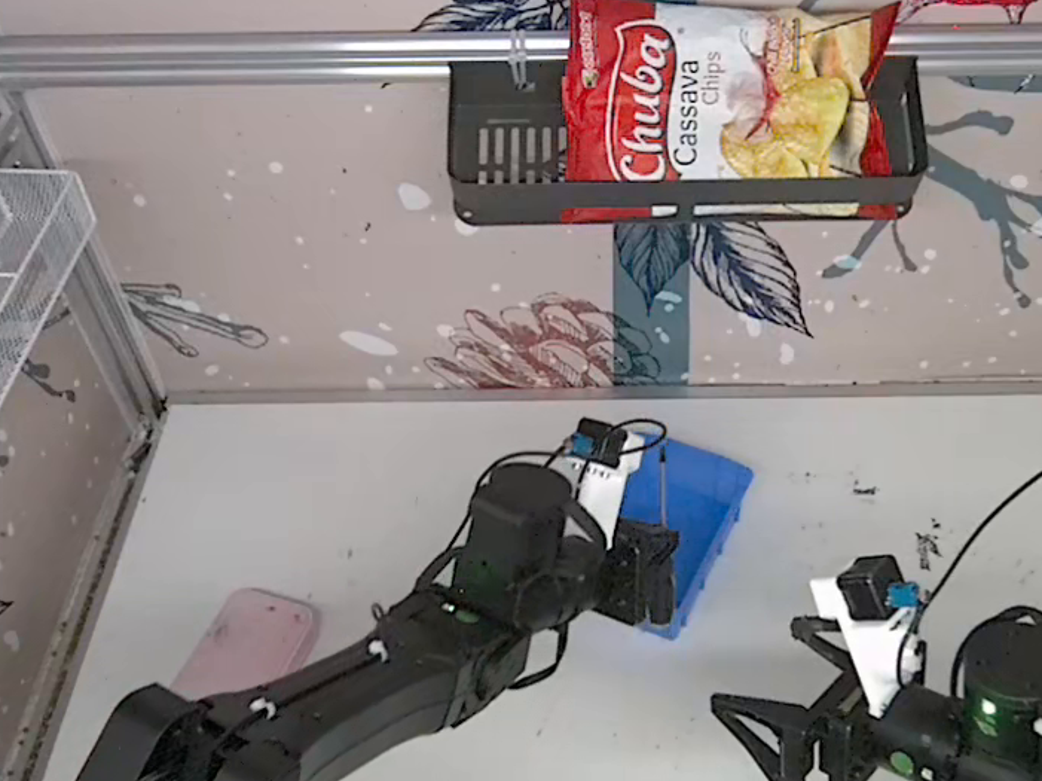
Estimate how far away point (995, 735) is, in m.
0.579
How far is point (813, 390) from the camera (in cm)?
127.3
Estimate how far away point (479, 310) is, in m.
1.204
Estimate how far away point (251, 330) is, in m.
1.214
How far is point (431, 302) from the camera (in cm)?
119.0
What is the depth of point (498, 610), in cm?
71.6
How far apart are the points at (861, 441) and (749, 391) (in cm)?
14.5
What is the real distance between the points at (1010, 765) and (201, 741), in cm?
42.0
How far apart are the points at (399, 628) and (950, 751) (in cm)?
33.5
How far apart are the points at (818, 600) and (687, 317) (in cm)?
61.4
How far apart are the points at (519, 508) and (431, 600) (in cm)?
8.4
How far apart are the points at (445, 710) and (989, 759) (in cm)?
31.1
